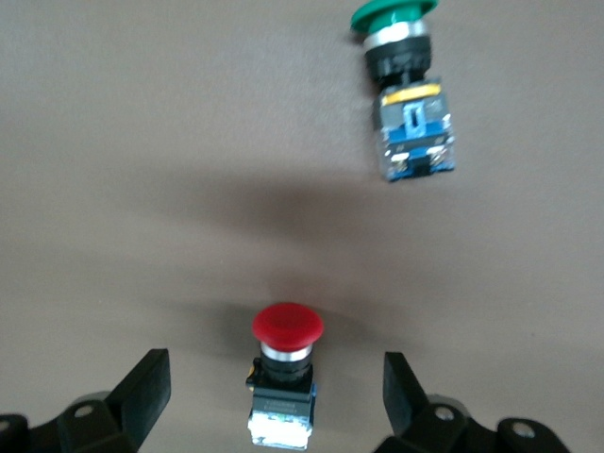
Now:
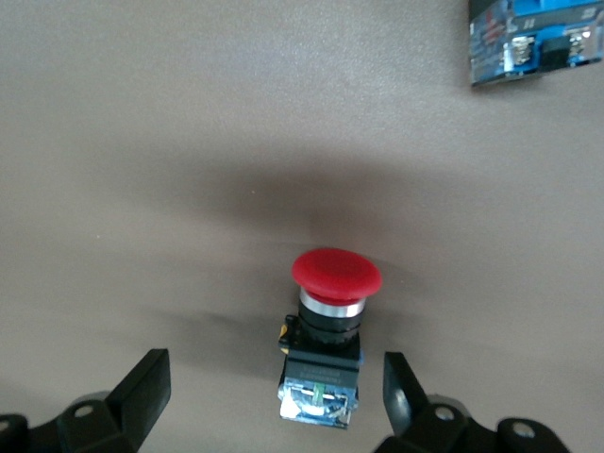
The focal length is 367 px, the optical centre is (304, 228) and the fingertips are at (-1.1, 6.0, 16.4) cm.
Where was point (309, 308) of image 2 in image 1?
[267, 355]
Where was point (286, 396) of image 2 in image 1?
[255, 426]
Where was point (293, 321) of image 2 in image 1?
[259, 363]
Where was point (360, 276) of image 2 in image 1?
[305, 327]
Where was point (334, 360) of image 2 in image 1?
[290, 394]
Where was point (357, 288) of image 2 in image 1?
[304, 336]
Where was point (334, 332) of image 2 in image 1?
[288, 372]
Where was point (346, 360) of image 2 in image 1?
[299, 394]
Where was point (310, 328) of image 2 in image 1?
[270, 371]
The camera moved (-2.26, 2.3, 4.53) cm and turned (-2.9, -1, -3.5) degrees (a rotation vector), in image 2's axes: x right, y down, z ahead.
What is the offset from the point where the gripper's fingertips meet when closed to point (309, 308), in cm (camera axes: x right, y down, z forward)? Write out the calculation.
Same point in image 1: (267, 355)
Lens distortion: small
Without the rotation = (267, 355) rotated by (2.9, 1, 3.5) degrees = (267, 332)
Shift in x = 267 - 309 = -42 px
Pixels from centre = 267 - 304 = -37 px
Depth = (focal length * move right - pixels from centre * move ahead) / shift = (367 * (-2.26) - (-37) * 4.53) / (-42) = (-829.42 - (-167.61)) / (-42) = -661.81 / (-42) = 15.8 cm
Right of the camera = (x - centre x) * depth / focal length = (309 - 304) * 15.8 / 367 = 0.2 cm
Down from the camera = (y - centre y) * depth / focal length = (308 - 228) * 15.8 / 367 = 3.4 cm
Offset = (right, down, depth) - fingertips = (0.2, 3.4, 15.8) - (-1.1, 6.0, 16.4) = (1.3, -2.6, -0.6) cm
Would the fingertips close on that exact spot? no
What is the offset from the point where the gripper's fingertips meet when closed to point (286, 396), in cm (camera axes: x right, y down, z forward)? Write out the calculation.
Same point in image 1: (255, 426)
Lens distortion: small
Without the rotation = (255, 426) rotated by (2.9, 1, 3.5) degrees = (252, 399)
Shift in x = 252 - 286 = -34 px
Pixels from centre = 252 - 304 = -52 px
Depth = (focal length * move right - pixels from centre * move ahead) / shift = (367 * (-2.26) - (-52) * 4.53) / (-34) = (-829.42 - (-235.56)) / (-34) = -593.86 / (-34) = 17.5 cm
Right of the camera = (x - centre x) * depth / focal length = (286 - 304) * 17.5 / 367 = -0.9 cm
Down from the camera = (y - centre y) * depth / focal length = (396 - 228) * 17.5 / 367 = 8.0 cm
Offset = (right, down, depth) - fingertips = (-0.9, 8.0, 17.5) - (-1.1, 6.0, 16.4) = (0.2, 2.0, 1.1) cm
Would the fingertips close on that exact spot? no
